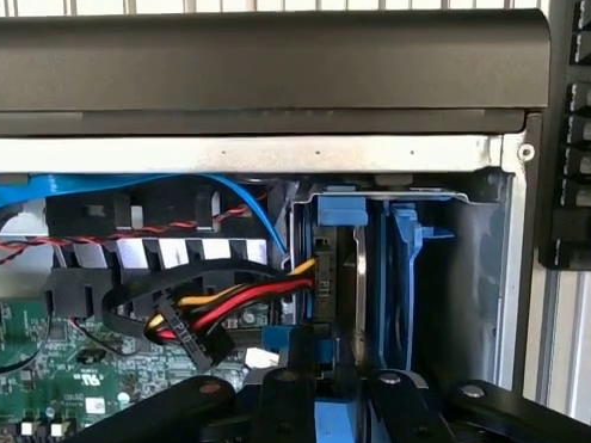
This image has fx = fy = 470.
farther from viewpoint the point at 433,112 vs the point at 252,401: point at 433,112
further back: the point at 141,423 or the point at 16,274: point at 16,274
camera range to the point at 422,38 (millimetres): 136
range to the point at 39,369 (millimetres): 326
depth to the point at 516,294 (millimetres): 150
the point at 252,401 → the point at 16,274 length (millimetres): 290
